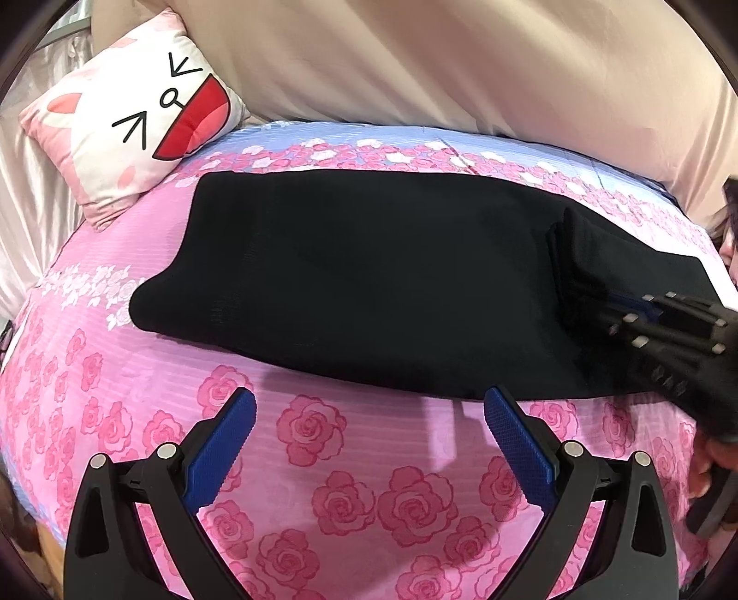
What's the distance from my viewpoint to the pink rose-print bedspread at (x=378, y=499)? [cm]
10.9 centimetres.

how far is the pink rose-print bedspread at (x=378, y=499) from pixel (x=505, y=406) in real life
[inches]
2.8 inches.

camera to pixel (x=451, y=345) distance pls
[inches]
5.9 inches.

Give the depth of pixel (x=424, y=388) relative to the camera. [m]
0.139 metres.

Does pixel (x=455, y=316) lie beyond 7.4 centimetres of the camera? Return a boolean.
True

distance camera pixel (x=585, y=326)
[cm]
14.4 centimetres.

